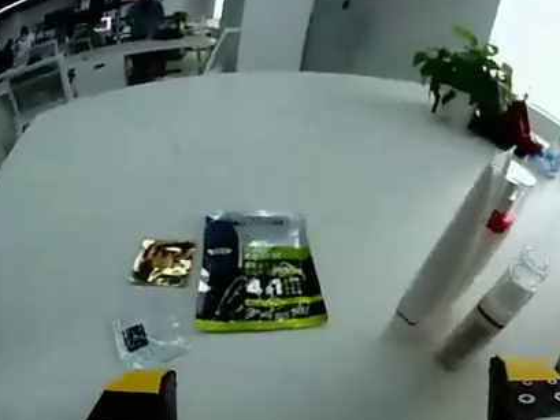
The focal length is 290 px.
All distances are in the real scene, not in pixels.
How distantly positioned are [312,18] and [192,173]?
11.876 ft

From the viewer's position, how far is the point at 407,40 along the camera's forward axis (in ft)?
7.41

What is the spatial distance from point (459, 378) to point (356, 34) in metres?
3.33

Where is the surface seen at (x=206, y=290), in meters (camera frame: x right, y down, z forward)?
(-0.071, 0.074, 0.261)

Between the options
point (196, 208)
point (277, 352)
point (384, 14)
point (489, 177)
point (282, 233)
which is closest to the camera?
point (489, 177)

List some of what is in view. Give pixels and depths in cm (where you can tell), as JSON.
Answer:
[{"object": "clear-capped bottle", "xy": [492, 311]}, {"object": "green-and-black pouch", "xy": [255, 272], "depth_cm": 28.2}, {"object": "gold packet", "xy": [163, 261], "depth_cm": 28.6}, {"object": "tall white tube", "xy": [451, 245], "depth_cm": 15.7}, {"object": "small clear sachet", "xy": [147, 341]}, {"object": "potted plant", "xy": [471, 81], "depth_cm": 68.8}]

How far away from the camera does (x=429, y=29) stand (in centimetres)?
202.6

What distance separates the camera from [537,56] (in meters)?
1.32

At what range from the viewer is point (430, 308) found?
19.6 cm

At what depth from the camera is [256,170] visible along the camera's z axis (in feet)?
1.45

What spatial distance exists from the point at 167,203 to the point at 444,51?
918 millimetres

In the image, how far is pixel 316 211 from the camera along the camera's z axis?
373mm

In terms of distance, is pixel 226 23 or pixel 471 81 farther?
pixel 226 23

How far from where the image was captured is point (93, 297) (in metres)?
0.24

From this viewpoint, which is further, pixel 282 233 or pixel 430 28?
pixel 430 28

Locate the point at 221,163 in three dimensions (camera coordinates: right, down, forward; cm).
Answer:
(-9.4, -7.4, 45.1)

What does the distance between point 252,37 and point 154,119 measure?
91.46 inches

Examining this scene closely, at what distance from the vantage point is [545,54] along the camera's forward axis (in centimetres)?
124.7
